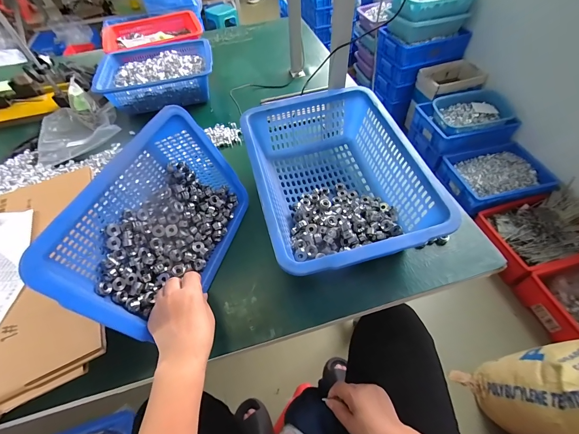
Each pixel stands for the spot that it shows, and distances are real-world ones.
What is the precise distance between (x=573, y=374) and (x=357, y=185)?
2.345 ft

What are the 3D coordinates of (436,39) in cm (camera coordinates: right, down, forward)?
(86.8, -104.8, 162.9)

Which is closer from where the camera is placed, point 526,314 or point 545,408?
point 545,408

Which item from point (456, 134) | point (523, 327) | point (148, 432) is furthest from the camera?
point (456, 134)

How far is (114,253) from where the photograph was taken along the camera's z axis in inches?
16.67

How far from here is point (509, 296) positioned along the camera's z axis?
1.103 meters

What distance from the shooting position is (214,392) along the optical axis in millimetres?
971

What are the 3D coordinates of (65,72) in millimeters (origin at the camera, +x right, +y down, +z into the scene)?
(-720, -463, 887)

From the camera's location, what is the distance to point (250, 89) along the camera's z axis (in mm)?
849

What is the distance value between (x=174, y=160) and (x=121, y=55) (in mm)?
586

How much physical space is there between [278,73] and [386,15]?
134.5 cm

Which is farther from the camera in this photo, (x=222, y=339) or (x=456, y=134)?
(x=456, y=134)

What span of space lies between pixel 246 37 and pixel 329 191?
0.833 metres

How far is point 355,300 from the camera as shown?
447 mm

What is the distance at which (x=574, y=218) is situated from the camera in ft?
3.646

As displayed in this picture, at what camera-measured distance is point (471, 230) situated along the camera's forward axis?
0.495m

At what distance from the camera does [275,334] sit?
40.6 centimetres

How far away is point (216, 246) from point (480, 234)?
47.0cm

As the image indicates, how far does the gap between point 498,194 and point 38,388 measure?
163.7cm

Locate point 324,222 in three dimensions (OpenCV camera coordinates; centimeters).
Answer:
(5.9, 1.0, 46.5)

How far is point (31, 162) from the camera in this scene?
65.5cm

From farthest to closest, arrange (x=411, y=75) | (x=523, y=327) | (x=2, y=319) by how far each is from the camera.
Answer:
(x=411, y=75) → (x=523, y=327) → (x=2, y=319)

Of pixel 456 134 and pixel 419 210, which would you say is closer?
pixel 419 210
